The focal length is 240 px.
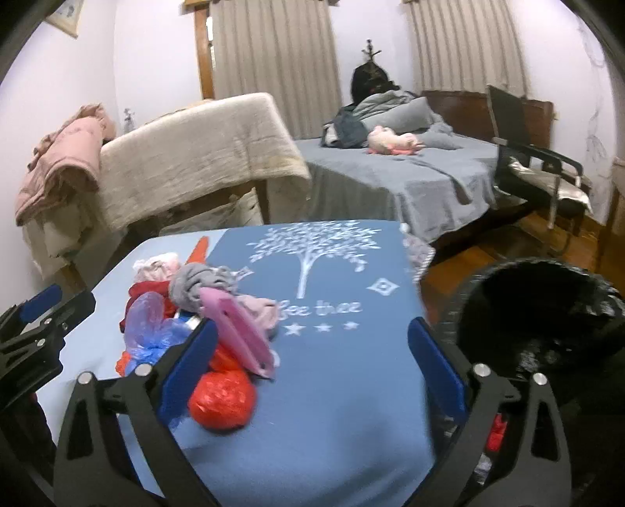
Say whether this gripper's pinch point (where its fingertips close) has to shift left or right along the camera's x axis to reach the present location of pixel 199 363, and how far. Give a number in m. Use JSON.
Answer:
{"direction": "left", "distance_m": 0.051}

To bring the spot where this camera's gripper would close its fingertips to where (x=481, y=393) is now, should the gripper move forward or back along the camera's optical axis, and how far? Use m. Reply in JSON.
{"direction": "back", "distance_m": 0.077}

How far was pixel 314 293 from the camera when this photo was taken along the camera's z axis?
10.78 inches

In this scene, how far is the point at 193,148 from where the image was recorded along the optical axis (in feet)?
1.872

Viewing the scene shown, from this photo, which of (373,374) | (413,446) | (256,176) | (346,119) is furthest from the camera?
(346,119)

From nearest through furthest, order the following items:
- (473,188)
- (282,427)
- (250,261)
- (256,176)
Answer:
(282,427)
(250,261)
(256,176)
(473,188)

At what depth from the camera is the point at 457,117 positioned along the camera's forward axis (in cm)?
201.1

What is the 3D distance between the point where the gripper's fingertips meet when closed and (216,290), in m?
0.078

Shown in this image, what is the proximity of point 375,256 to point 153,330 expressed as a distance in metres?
0.275

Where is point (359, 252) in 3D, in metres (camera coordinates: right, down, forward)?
(0.064, -0.004, 0.332)

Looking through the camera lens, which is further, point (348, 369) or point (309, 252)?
point (309, 252)

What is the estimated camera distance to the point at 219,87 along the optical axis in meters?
1.892

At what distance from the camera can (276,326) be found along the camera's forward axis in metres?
0.238

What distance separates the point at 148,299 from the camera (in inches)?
6.51

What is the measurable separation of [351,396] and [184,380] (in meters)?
0.136

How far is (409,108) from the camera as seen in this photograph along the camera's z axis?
50.39 inches

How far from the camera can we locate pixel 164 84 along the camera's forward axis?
1.624 metres

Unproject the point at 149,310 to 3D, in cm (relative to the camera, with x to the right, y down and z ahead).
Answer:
(-13.8, 4.6, 16.2)

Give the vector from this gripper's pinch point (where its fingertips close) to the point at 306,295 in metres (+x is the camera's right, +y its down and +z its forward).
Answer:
(-0.010, 0.010, 0.144)

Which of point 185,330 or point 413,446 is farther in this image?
point 185,330

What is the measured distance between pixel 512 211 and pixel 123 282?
191.5 cm

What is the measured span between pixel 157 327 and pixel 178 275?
0.174 feet

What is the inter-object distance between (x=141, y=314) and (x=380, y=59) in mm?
3497

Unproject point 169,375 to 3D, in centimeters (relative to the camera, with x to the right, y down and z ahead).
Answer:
(-5.1, 4.2, 6.5)

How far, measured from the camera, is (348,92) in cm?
248.5

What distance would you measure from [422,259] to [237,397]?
0.394m

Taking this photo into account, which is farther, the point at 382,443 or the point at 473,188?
the point at 473,188
